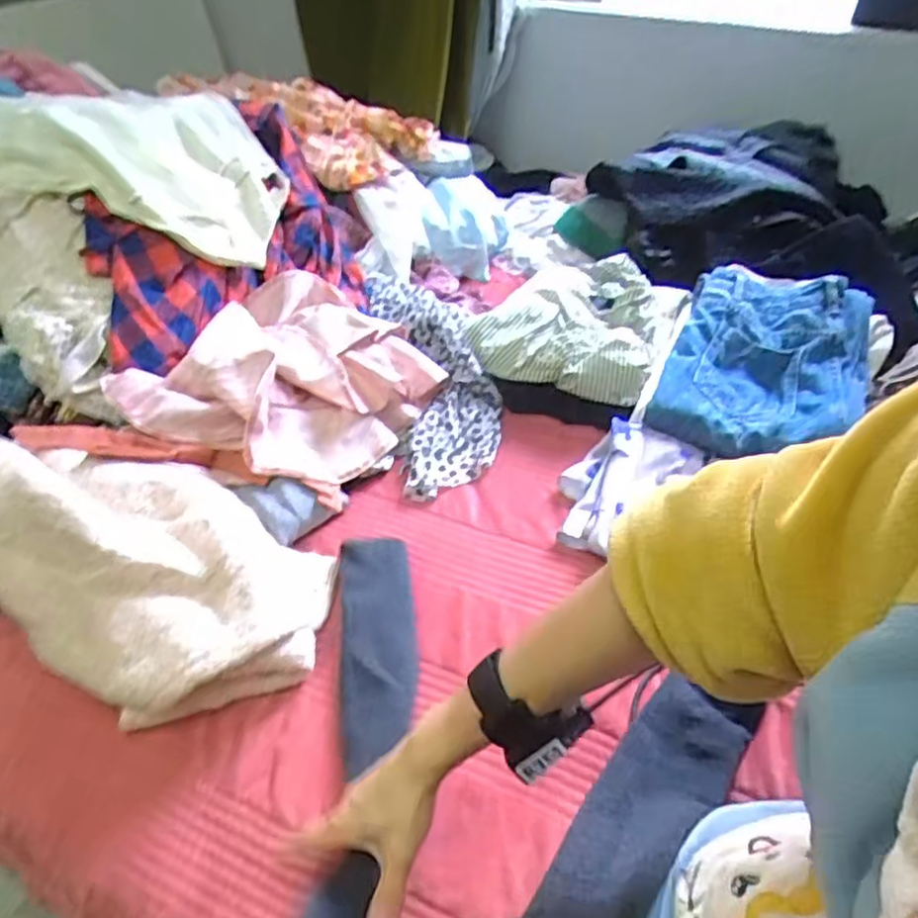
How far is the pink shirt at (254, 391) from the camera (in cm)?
91.8
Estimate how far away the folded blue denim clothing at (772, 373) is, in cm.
93.6
